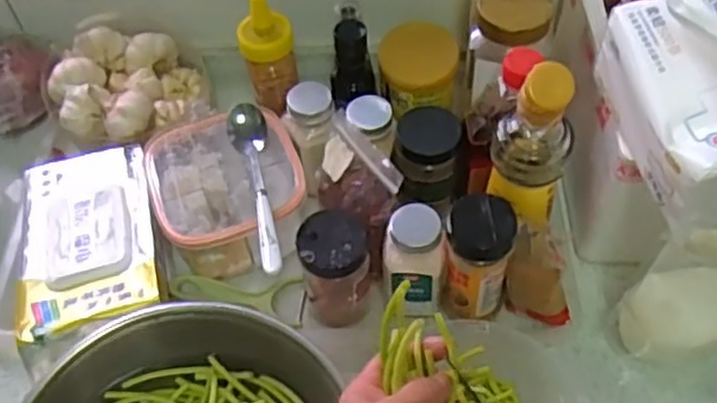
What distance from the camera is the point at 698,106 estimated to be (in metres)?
0.49

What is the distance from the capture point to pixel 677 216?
19.89 inches

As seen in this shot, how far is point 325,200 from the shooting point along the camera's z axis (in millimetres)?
649

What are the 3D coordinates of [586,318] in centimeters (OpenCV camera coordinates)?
(20.2, 10.4, 63.9)

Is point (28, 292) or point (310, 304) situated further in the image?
point (310, 304)

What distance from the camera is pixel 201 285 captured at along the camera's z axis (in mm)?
672

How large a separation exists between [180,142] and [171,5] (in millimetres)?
217

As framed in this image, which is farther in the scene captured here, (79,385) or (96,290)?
(96,290)

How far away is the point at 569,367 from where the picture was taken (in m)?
0.62

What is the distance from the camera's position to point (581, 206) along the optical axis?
0.69 meters

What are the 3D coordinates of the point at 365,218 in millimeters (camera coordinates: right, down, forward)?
(6, 15, 631)

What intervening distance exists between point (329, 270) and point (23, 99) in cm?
40.5

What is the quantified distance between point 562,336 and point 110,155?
456mm

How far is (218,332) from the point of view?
21.53 inches

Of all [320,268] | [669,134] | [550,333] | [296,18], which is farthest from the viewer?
[296,18]

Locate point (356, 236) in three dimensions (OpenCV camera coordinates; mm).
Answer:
(-2, 29, 585)

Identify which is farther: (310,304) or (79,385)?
(310,304)

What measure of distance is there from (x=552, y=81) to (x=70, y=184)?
448 millimetres

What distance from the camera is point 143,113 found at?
2.298 ft

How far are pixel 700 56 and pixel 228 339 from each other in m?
0.40

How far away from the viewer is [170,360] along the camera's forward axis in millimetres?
542

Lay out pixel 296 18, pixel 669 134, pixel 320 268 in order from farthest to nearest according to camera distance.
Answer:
1. pixel 296 18
2. pixel 320 268
3. pixel 669 134

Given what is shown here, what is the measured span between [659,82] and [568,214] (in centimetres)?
22.3
